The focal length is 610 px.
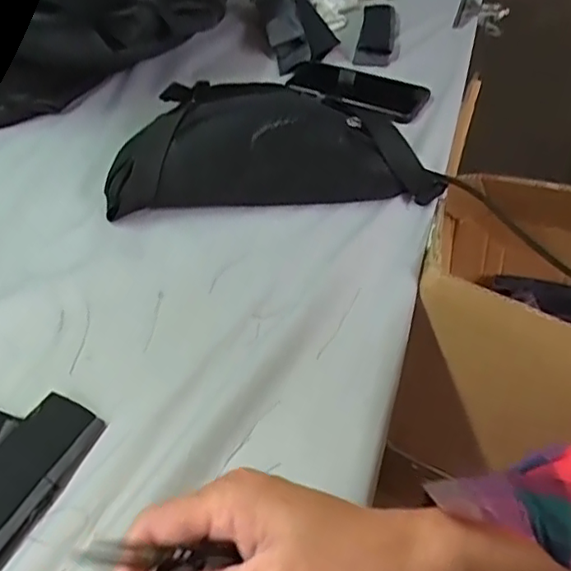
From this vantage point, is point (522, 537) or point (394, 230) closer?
point (522, 537)

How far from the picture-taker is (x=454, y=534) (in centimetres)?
25.0

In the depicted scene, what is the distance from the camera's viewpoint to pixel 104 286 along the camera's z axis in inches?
19.71

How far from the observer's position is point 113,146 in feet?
2.042

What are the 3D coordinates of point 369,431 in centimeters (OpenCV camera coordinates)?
(5.9, 10.2, 42.2)

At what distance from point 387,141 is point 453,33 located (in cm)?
36.9

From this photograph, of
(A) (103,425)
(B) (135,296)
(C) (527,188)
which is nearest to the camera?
(A) (103,425)

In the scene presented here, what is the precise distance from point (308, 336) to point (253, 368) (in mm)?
51

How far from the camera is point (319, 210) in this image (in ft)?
1.818

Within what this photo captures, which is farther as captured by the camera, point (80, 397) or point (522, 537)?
point (80, 397)

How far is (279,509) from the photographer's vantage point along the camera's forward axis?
0.800 feet

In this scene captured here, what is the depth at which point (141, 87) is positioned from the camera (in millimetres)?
747

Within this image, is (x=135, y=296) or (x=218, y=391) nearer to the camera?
(x=218, y=391)

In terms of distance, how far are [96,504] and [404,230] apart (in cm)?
33.5

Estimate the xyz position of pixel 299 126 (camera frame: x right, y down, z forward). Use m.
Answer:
(0.012, -0.145, 0.553)

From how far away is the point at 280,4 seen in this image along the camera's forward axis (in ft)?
2.645

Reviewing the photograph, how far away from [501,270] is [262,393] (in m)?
0.691

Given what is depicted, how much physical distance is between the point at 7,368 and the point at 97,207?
0.590 ft

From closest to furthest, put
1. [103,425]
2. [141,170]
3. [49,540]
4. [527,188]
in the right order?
1. [49,540]
2. [103,425]
3. [141,170]
4. [527,188]

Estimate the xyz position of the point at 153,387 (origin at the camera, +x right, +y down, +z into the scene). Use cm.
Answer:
(-9.5, 7.3, 43.6)

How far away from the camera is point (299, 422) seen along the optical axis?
16.57 inches

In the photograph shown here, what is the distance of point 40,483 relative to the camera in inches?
14.67

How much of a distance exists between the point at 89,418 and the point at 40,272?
161 millimetres
